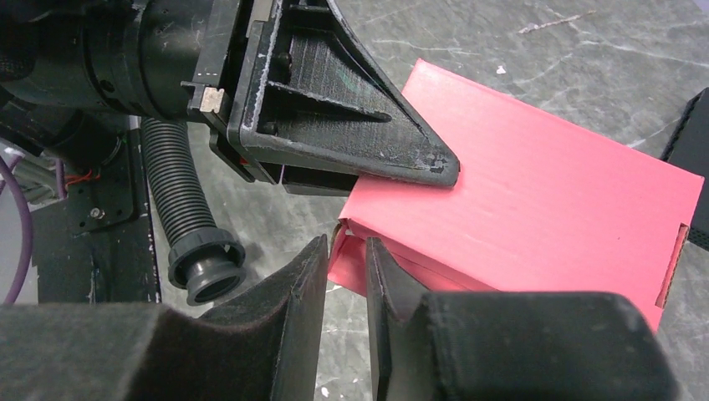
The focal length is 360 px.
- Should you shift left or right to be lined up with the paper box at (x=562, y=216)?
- I'm going with right.
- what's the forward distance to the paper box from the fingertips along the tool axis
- Around 0.5 centimetres forward.
